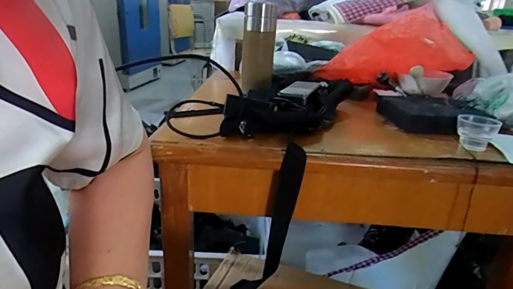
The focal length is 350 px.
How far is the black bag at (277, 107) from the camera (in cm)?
61.2
